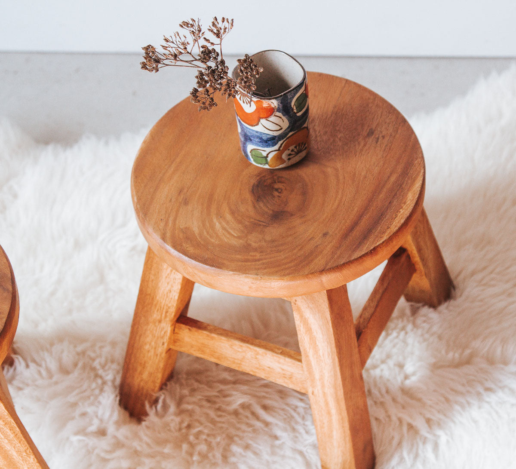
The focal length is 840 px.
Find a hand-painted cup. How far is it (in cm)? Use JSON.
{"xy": [274, 112], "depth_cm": 71.1}
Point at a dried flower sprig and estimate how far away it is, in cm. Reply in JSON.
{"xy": [204, 61], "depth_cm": 68.4}
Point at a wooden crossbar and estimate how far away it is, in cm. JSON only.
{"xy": [239, 353], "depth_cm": 81.3}
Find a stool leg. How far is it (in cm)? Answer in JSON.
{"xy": [152, 334], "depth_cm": 83.8}
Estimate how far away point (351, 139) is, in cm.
77.7
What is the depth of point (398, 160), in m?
0.753
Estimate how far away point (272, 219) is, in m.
0.721
